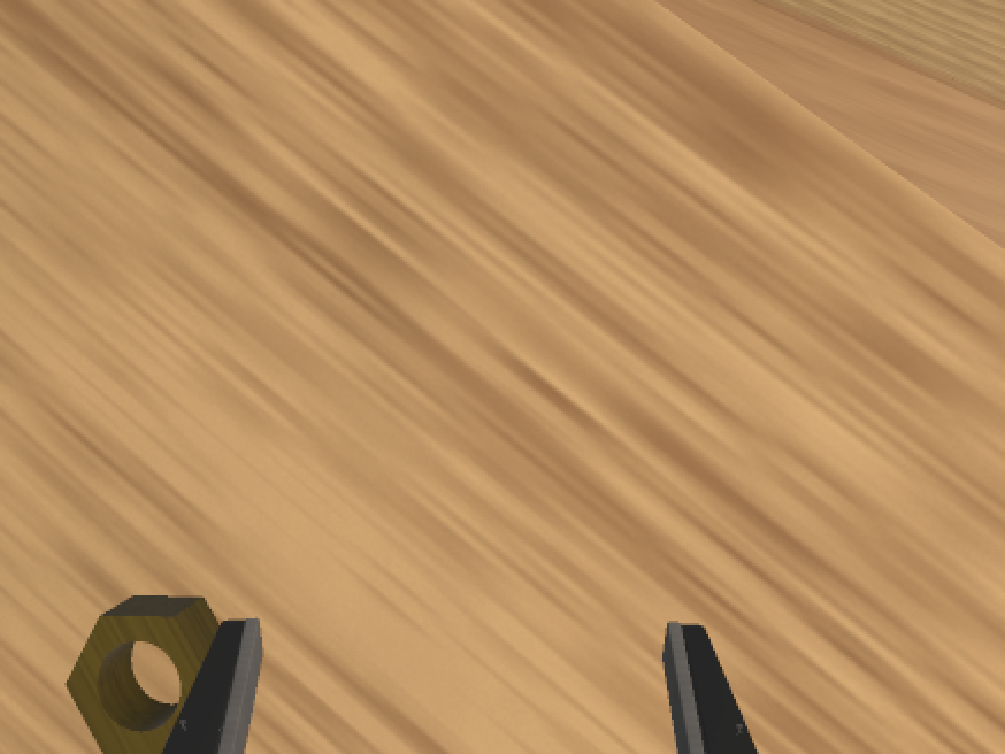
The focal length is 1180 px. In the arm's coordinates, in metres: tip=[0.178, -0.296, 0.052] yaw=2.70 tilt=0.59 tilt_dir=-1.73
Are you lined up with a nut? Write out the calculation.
Nut: pixel (116, 681)
Spot straight below the gripper: (548, 494)
Offset right in the image ≈ -0.083 m
Offset up in the image ≈ -0.038 m
Image right, in the arm's axes = (cos(yaw), sin(yaw)) = (cos(2.70), sin(2.70)) = (-0.904, 0.427)
Image up, in the arm's axes = (-sin(yaw), cos(yaw)) = (-0.427, -0.904)
Move = offset right * image right + offset up * image up = -0.083 * (-0.904, 0.427) + (-0.038) * (-0.427, -0.904) = (0.091, -0.001) m
Target = tip + move = (0.178, -0.296) + (0.091, -0.001) = (0.269, -0.297) m
Length of the move = sqrt(0.091^2 + (-0.001)^2) = 0.091 m
Lined up (within 0.02 m)? 0.091 >= 0.02, so no
